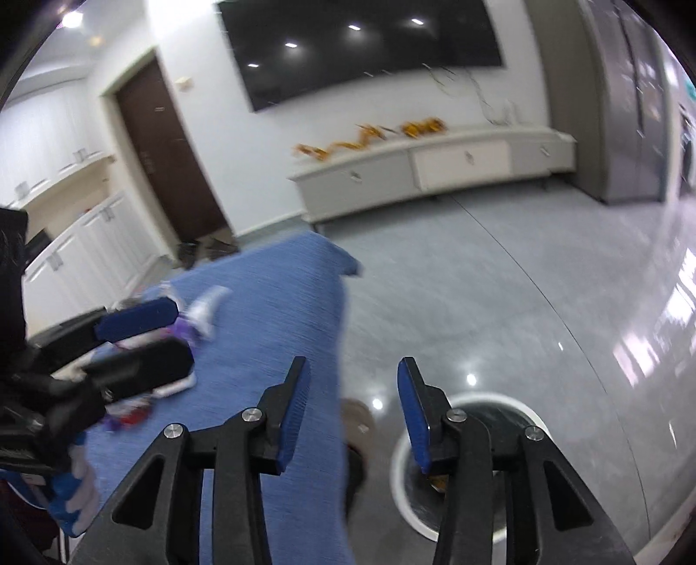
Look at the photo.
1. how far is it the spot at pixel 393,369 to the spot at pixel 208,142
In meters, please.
1.65 m.
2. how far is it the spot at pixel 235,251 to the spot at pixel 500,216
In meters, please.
1.66 m.
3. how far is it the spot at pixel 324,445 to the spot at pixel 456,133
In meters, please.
1.54 m.
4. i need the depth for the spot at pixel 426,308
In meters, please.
0.89 m.
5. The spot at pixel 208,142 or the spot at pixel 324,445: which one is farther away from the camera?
The spot at pixel 208,142.
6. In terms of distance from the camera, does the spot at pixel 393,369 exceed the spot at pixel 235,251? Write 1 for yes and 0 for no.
0
